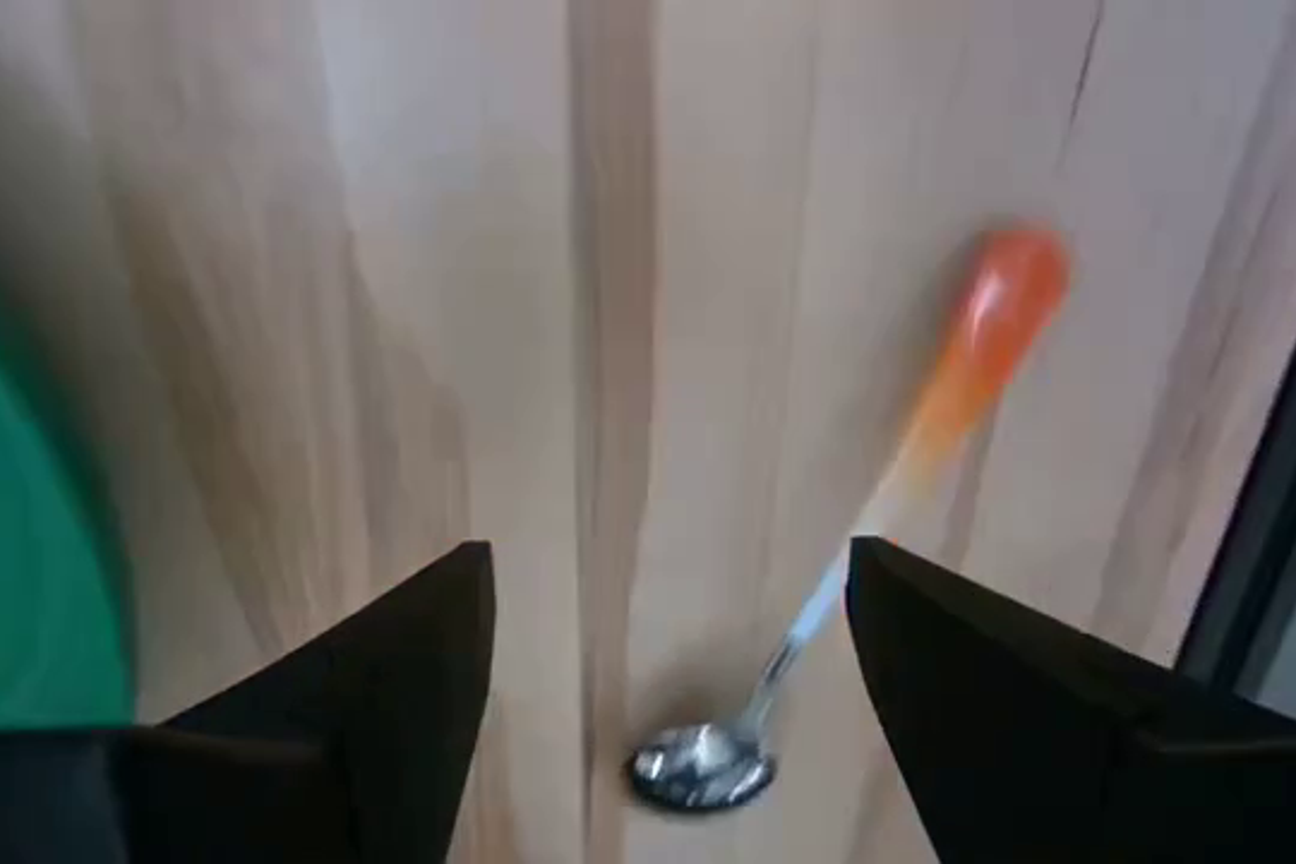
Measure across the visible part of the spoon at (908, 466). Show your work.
Actual size ≈ 17.1 cm
Edge pixels: (673, 809), (1061, 245)
Size in pixels = √((1061 − 673)² + (809 − 245)²) = 685 px
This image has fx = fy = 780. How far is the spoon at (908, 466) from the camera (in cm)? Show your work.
Depth = focal length × actual size / size in pixels = 780 × 17.1 / 685 = 19.5 cm
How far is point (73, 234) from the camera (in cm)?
15.9
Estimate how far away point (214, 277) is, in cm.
16.1
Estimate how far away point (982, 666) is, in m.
0.074
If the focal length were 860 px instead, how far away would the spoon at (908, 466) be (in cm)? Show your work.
Depth = focal length × actual size / size in pixels = 860 × 17.1 / 685 = 21.5 cm
